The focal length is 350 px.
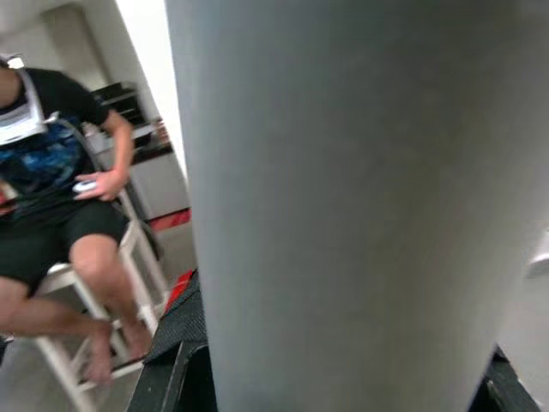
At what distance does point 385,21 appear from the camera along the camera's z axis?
37mm

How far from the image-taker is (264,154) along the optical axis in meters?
0.042

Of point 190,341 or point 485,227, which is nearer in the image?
point 485,227

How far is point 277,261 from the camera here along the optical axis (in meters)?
0.047

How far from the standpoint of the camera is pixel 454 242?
0.140 feet

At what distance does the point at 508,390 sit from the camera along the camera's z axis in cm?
6.1

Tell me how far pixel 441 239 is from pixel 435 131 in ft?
0.043

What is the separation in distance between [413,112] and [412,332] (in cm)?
3.1

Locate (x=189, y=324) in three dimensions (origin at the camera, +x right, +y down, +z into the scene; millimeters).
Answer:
(-18, 25, 71)

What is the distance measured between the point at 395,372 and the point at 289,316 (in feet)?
0.063

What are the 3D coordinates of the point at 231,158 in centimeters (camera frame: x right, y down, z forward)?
(-0.6, -0.6, 4.4)

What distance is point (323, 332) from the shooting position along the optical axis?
5.0 centimetres

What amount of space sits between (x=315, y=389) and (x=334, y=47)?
51mm

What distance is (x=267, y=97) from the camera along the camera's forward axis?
4.1 cm

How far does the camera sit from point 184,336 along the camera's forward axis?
0.068 metres

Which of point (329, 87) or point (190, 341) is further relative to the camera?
point (190, 341)

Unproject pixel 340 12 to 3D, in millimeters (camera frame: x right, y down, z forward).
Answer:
(7, -22, 39)

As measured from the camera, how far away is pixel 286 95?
4.0 cm

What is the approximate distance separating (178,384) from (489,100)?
0.063 meters
